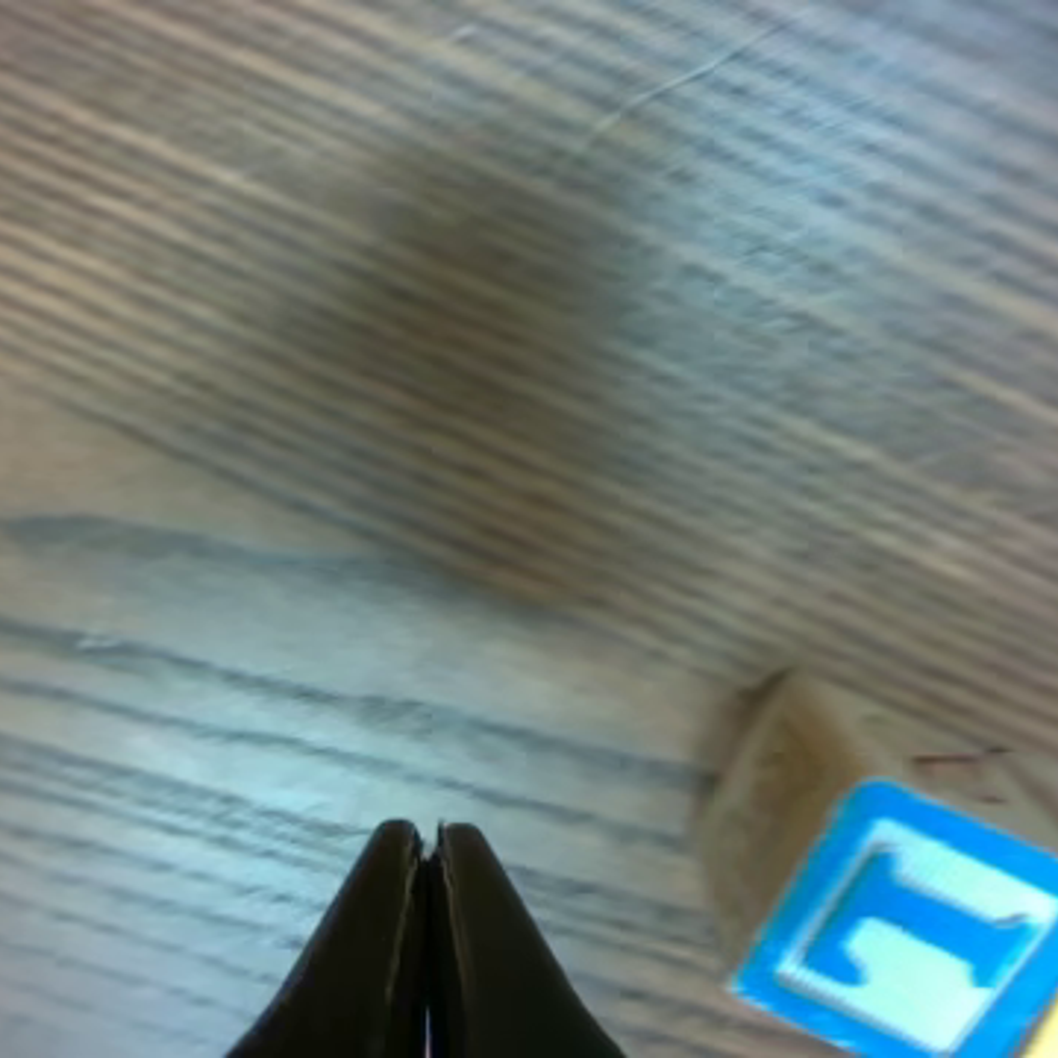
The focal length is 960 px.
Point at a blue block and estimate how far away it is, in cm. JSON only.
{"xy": [933, 927], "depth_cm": 10.0}
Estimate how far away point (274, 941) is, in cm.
14.4
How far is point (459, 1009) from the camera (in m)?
0.061
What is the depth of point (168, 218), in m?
0.122
